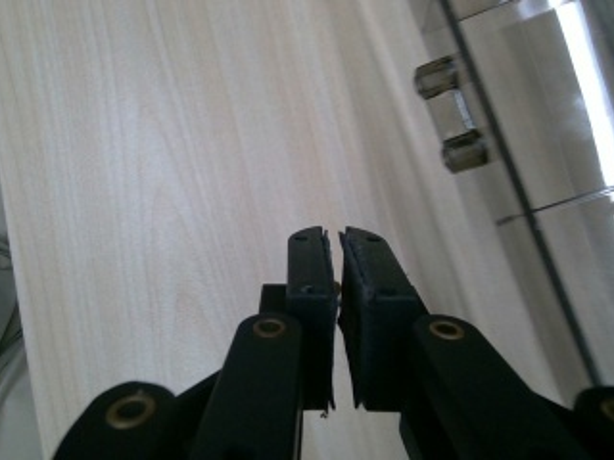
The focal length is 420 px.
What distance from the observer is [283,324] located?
0.068 metres

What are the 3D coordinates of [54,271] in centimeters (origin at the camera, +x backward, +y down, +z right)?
(-16.8, 1.7, -10.5)

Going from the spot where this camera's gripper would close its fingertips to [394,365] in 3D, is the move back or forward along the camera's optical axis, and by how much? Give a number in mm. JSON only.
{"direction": "back", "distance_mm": 40}

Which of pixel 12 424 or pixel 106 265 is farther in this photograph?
pixel 12 424

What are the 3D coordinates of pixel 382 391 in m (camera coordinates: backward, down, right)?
(-0.074, 0.029, 0.013)

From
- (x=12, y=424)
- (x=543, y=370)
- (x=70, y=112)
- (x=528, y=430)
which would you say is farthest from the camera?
(x=12, y=424)

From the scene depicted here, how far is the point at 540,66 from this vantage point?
173 millimetres

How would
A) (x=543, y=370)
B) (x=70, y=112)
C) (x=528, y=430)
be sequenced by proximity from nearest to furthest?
1. (x=528, y=430)
2. (x=543, y=370)
3. (x=70, y=112)

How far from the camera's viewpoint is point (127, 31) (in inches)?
7.16

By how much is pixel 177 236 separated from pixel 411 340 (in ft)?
0.405

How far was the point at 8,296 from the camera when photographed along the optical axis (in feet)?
0.868

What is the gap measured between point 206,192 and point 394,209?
3.02 inches

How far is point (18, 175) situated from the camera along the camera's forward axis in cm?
17.4

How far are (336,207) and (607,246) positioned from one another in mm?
104

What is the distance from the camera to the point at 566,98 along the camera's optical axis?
6.73 inches

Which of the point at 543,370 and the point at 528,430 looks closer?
the point at 528,430

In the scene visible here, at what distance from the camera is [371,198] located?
6.63 inches

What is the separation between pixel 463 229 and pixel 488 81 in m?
0.063

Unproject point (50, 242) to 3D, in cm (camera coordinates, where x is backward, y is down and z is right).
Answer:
(-17.0, 0.5, -10.7)

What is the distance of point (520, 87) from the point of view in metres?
0.172

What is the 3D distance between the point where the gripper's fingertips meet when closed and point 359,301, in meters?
0.039

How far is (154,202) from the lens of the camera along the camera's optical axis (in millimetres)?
171

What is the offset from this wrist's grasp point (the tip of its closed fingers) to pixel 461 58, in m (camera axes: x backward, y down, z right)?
(-0.011, -0.057, 0.041)

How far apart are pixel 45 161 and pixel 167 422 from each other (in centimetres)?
16.5

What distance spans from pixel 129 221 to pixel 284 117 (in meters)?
0.078

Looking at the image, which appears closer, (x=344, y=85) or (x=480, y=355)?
(x=480, y=355)

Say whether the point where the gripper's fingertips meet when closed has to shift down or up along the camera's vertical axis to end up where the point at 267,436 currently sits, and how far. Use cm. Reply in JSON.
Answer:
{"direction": "down", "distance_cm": 1.7}
